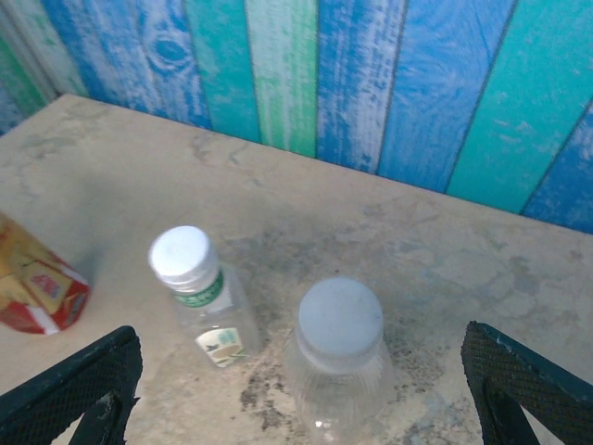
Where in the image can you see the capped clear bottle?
[335, 387]

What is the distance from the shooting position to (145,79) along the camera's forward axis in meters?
0.595

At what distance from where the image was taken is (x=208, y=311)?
0.267m

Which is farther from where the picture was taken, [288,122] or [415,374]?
[288,122]

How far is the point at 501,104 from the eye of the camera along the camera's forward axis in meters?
0.380

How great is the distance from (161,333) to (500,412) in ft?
1.160

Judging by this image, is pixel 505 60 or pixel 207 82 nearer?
pixel 505 60

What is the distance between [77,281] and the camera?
38.3 centimetres

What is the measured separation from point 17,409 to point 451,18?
0.414 metres

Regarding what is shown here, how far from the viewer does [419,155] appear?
18.44 inches

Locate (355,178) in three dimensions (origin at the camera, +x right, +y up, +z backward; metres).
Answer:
(0.080, 0.057, -0.498)

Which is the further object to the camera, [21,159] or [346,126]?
[21,159]

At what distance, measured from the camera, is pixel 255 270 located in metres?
0.414

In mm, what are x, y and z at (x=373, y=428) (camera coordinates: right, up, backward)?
(66, -178, -307)

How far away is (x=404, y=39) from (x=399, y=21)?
18 mm

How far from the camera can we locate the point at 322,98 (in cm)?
47.4

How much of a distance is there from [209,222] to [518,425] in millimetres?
417

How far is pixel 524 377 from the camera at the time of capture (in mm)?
69
